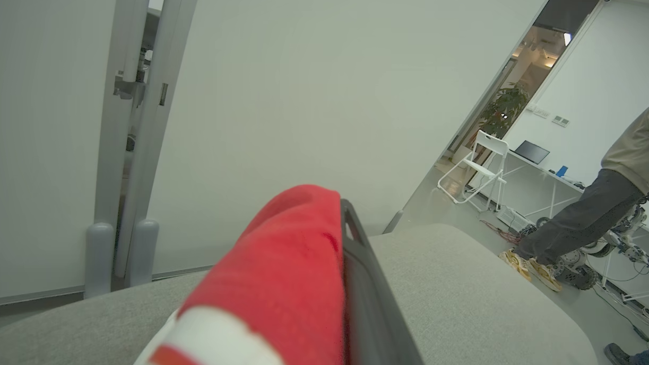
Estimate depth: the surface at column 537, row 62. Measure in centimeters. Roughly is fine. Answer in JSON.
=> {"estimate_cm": 325}
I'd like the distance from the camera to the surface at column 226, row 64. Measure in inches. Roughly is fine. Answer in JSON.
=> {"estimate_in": 16}
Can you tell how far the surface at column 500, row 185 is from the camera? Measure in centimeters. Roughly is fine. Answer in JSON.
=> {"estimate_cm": 306}
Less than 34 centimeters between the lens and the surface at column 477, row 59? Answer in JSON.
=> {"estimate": false}
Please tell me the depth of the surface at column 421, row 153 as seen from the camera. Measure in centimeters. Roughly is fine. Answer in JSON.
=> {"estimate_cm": 94}
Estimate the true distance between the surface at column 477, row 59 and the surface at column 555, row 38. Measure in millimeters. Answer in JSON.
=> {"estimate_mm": 3527}
